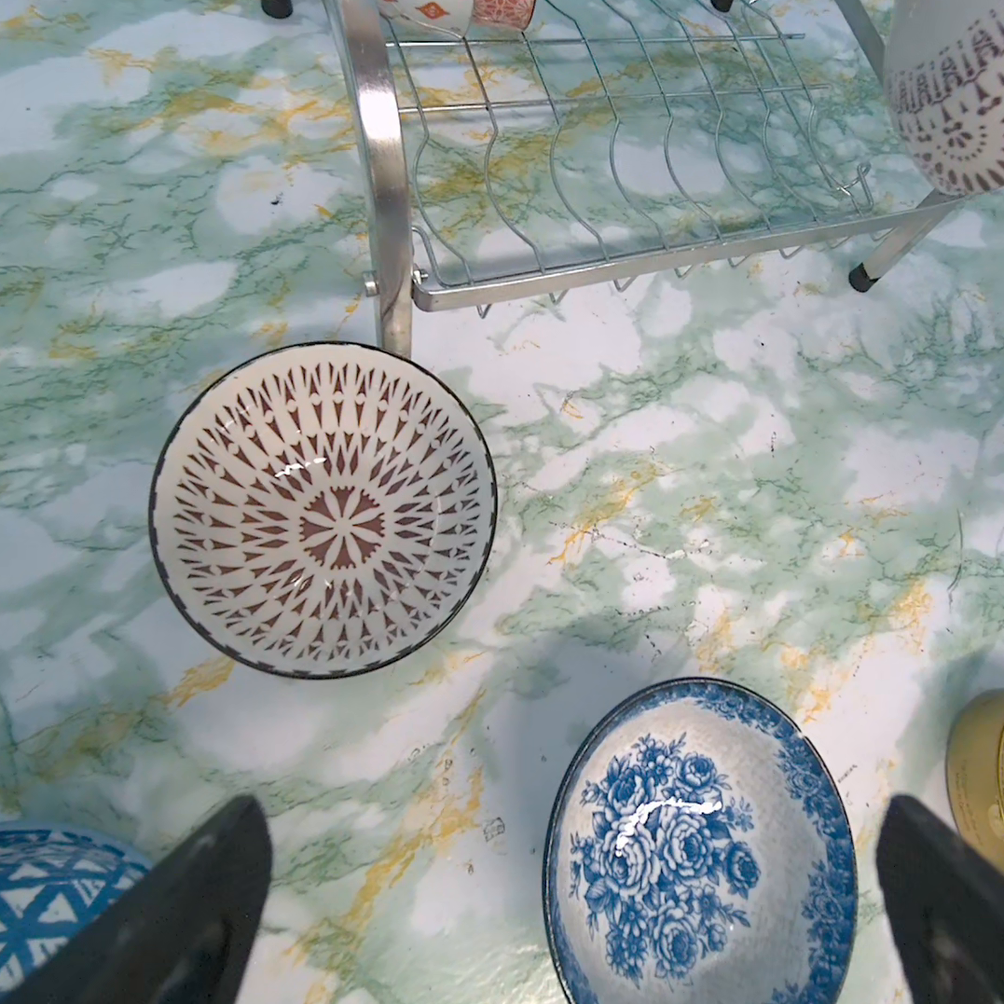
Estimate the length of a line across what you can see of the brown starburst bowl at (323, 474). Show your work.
True size: about 11.7 cm
Edges: (149, 510), (496, 510)
Apparent size = 496 - 149 = 347 px
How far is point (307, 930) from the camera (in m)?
0.229
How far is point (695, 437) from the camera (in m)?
0.344
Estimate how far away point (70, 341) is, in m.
0.271
